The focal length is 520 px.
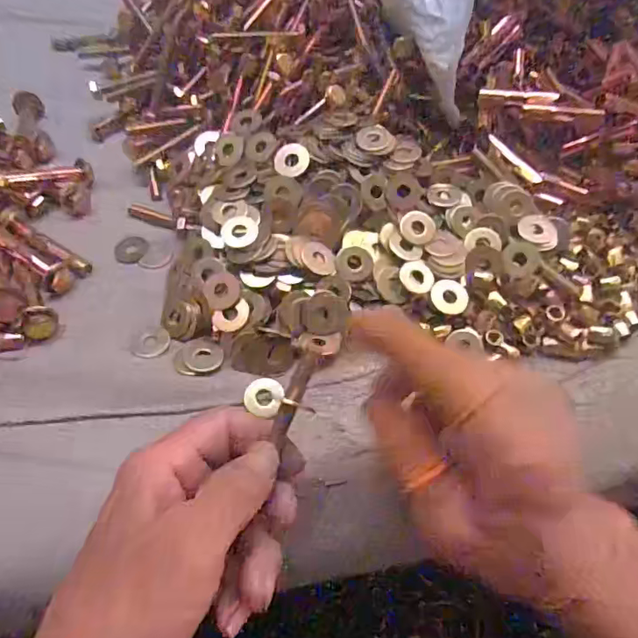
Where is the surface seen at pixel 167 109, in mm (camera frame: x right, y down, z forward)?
(-106, -147, 366)

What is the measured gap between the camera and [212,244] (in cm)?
29.8

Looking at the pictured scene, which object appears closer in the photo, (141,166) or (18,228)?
(18,228)

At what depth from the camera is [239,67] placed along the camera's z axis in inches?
13.99

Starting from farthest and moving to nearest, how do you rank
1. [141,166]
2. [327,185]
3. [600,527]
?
[141,166] → [327,185] → [600,527]

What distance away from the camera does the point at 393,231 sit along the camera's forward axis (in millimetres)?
305

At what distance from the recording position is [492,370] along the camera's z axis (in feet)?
0.949

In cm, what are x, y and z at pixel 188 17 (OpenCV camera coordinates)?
(-8.9, -20.6, 35.8)

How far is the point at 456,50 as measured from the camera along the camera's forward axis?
12.31 inches

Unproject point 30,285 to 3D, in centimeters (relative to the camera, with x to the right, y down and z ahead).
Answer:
(-16.6, -1.9, 30.1)

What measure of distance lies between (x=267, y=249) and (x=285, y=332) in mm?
47

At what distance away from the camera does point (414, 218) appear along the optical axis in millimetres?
304

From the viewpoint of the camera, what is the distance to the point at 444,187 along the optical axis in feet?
1.055

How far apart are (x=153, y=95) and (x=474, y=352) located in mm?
280

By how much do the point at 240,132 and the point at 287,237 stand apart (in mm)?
92

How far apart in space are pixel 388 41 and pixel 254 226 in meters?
0.181

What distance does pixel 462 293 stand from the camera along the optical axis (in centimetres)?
29.4

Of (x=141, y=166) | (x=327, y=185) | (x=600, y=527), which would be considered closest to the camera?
(x=600, y=527)

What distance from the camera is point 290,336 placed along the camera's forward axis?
0.941 ft

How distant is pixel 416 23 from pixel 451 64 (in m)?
0.040

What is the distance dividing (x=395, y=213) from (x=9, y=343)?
8.89 inches

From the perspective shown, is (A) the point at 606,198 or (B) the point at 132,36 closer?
(A) the point at 606,198

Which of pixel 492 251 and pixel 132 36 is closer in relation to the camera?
pixel 492 251
